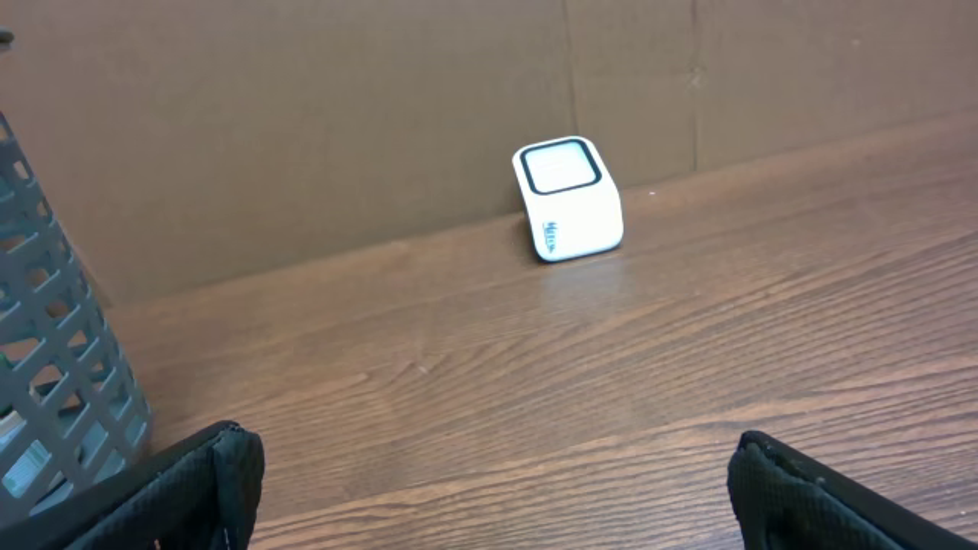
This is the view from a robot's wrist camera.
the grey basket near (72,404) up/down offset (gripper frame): down by 4.4 in
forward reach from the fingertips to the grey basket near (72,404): 5.6 in
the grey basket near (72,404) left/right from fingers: left by 9.2 in
